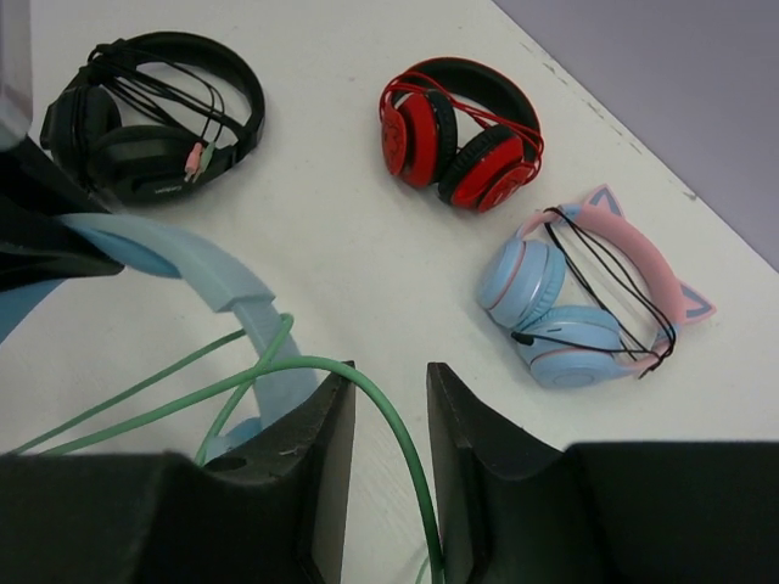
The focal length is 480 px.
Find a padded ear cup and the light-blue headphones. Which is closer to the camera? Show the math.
Padded ear cup: pixel (491, 155), depth ≈ 42.0 cm
Light-blue headphones: pixel (569, 346), depth ≈ 37.8 cm
Compare the depths: 37.8 < 42.0
Answer: light-blue headphones
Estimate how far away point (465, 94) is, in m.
0.538
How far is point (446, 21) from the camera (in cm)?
58.8
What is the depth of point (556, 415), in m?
0.431
